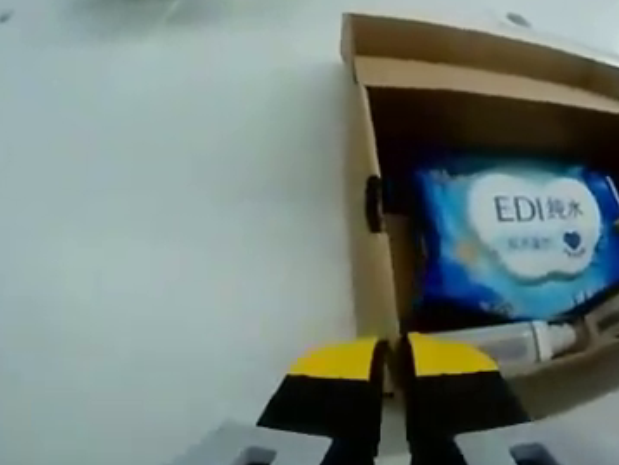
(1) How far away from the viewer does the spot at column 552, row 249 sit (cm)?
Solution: 19.8 cm
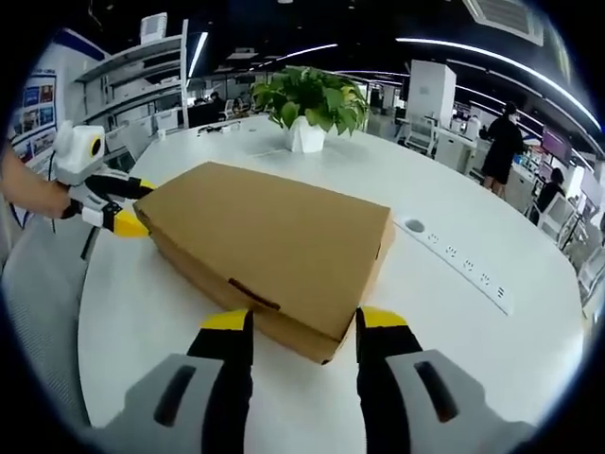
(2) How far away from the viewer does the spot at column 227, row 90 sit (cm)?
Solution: 504.7 cm
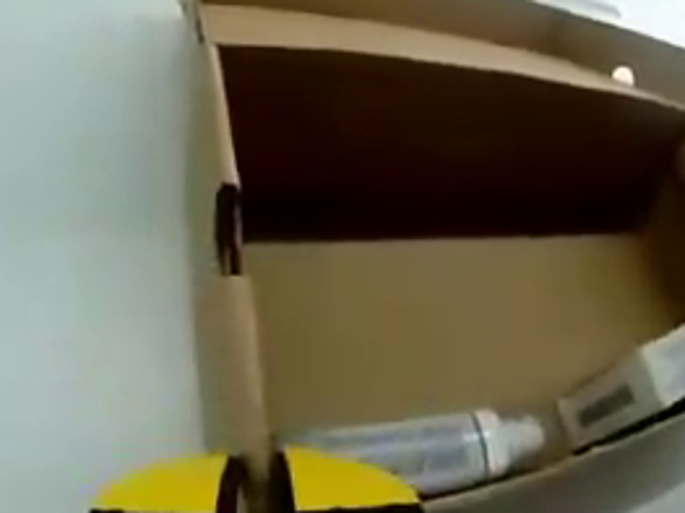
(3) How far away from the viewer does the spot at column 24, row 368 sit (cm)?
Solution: 18.2 cm
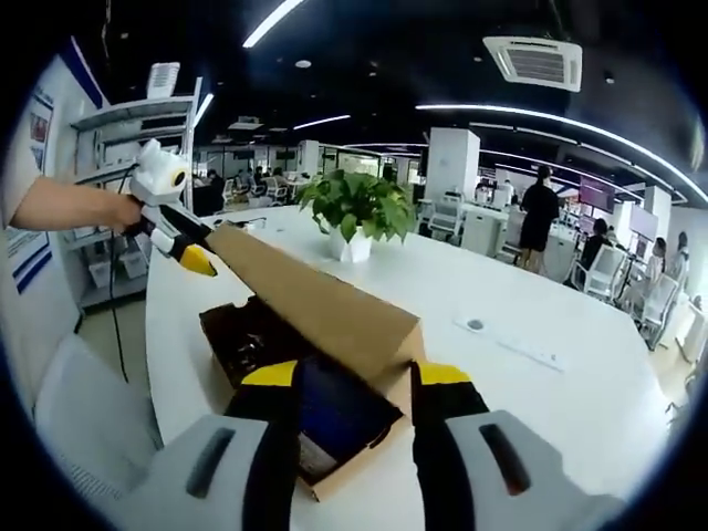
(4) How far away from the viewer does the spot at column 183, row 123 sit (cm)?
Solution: 216.4 cm
